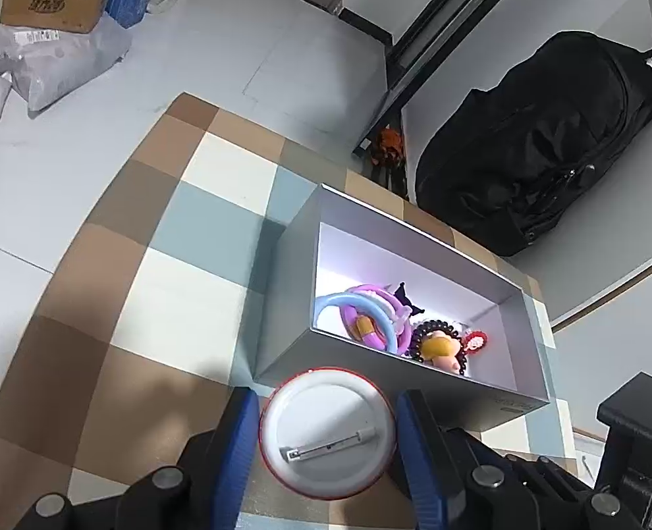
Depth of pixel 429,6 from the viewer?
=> 1.771 meters
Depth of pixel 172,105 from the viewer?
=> 0.294 meters
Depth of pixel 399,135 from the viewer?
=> 1.291 meters
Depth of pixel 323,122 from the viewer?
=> 1.264 meters
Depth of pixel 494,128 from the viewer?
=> 0.560 meters
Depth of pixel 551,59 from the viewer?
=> 0.502 meters
